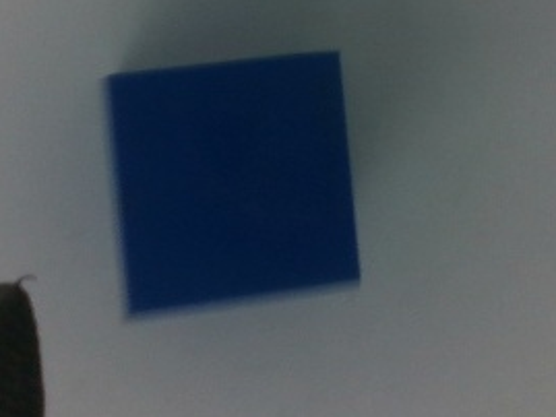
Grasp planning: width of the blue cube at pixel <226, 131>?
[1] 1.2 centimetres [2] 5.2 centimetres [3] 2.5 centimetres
[2] 5.2 centimetres
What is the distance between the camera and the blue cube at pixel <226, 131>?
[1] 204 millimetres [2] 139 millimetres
[1] 204 millimetres
